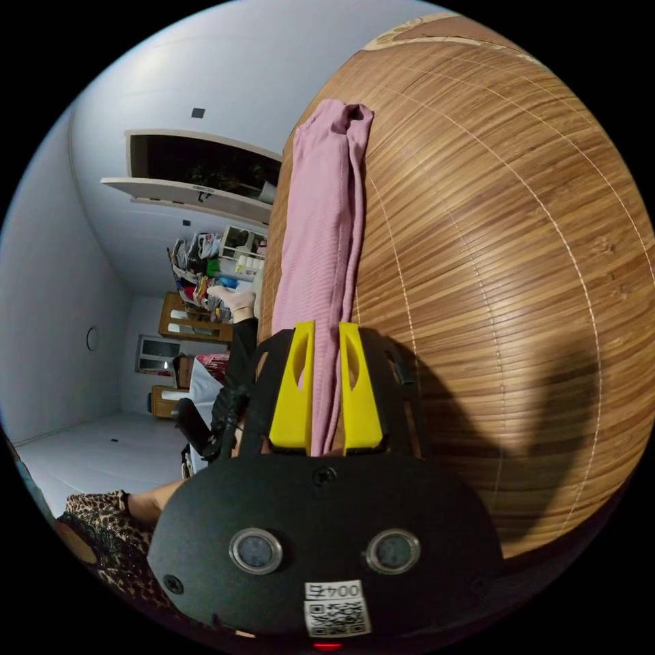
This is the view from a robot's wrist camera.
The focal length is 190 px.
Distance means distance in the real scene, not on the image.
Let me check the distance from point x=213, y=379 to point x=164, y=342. 13 feet
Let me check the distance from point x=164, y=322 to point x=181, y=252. 8 feet
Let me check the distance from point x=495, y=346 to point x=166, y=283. 17 feet
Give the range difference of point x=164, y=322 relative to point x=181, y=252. 4 feet
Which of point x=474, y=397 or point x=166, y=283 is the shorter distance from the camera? point x=474, y=397
